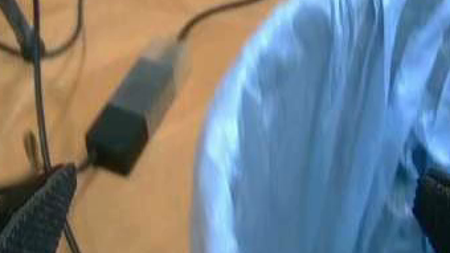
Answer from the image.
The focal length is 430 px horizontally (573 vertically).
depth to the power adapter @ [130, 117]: 0.488 metres
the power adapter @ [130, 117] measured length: 0.167 metres
